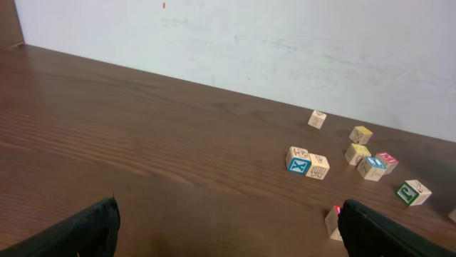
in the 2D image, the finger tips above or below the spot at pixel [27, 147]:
below
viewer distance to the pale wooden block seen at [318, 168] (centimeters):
37
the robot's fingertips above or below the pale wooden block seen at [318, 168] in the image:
below
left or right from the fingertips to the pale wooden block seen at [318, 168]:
right
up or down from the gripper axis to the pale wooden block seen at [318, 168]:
down
